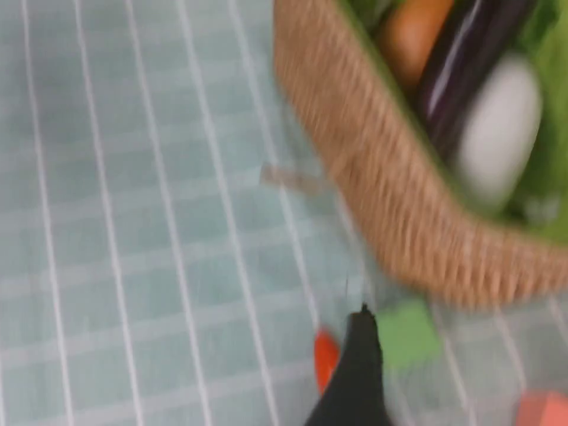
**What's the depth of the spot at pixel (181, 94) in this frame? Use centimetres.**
It's roughly 43.5 cm from the lens.

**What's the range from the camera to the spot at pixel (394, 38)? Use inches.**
About 13.6 in.

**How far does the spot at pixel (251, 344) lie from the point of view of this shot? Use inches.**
I'd estimate 13.9 in.

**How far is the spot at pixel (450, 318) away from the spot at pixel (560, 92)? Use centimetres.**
About 16.5 cm apart.

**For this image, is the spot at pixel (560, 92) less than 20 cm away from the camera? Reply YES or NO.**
NO

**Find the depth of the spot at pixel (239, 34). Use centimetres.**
46.2 cm, roughly.

